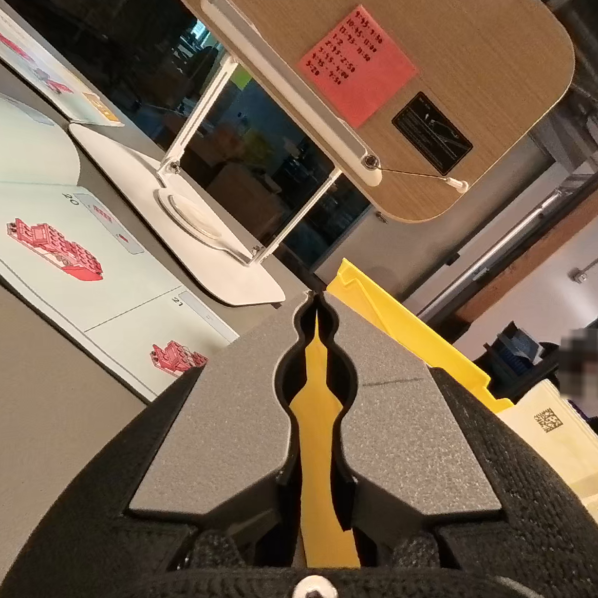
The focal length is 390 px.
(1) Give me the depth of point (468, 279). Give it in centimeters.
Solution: Roughly 403.6 centimeters
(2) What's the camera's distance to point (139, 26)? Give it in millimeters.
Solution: Roughly 3551 millimeters
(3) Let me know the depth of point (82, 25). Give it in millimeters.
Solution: Roughly 3741 millimeters
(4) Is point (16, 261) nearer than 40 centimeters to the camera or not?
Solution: Yes
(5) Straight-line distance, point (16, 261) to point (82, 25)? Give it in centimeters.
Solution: Roughly 457.5 centimeters
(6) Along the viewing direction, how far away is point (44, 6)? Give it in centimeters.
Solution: Roughly 346.2 centimeters
